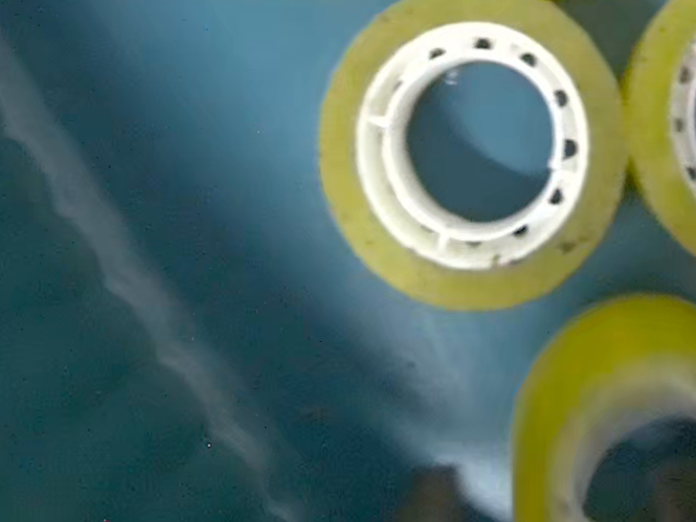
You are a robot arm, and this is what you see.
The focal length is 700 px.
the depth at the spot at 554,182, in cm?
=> About 10.9 centimeters.
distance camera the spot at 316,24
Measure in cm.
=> I'd say 13.0 centimeters.
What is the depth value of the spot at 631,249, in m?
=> The camera is 0.119 meters from the spot at 631,249.
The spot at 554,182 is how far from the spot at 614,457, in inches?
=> Straight line: 1.9 inches.
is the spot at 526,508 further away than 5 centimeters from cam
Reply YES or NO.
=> YES.
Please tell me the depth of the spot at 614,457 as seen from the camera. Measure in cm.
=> Roughly 12.2 centimeters from the viewpoint.
